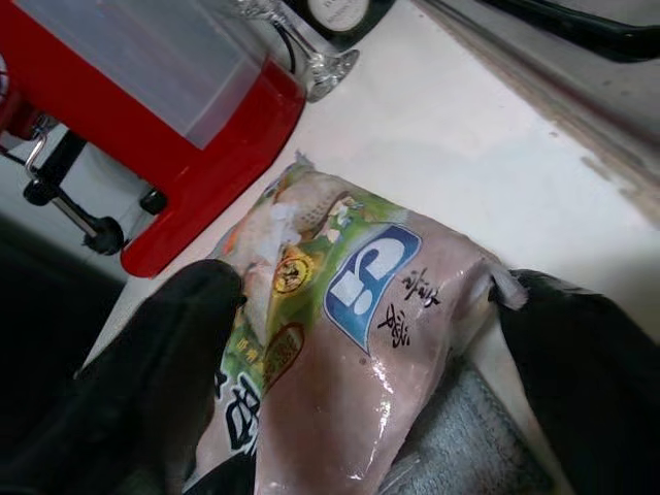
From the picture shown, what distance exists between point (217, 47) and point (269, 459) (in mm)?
359

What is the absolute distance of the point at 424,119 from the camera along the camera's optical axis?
216 millimetres

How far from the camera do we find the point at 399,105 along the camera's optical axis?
253 millimetres

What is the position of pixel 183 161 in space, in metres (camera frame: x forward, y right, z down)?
(0.386, -0.137, -0.074)

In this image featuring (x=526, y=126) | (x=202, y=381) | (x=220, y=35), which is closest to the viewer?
(x=202, y=381)

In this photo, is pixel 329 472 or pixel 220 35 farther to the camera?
pixel 220 35

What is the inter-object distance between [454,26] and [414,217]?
19.6 centimetres

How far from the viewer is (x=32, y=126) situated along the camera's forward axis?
0.394 meters

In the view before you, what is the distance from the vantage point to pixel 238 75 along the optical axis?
0.376m

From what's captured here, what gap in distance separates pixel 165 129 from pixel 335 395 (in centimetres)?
33.2

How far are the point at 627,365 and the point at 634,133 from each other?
0.068 meters

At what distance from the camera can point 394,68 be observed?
0.301 m

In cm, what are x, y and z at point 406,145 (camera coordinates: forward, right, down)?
(21.2, 4.0, -4.9)

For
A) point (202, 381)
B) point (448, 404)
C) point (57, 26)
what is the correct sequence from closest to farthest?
1. point (202, 381)
2. point (448, 404)
3. point (57, 26)

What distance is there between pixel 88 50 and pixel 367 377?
35.3cm

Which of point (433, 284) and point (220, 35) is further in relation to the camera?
point (220, 35)

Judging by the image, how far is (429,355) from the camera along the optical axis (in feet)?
0.309

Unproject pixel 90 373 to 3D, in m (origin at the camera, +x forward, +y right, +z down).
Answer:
(0.061, -0.036, 0.020)

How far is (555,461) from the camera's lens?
8.1cm

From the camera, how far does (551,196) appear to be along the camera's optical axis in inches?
4.93

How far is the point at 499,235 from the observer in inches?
5.16

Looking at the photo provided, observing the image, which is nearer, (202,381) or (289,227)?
(202,381)

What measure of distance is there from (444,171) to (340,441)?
11.8 centimetres
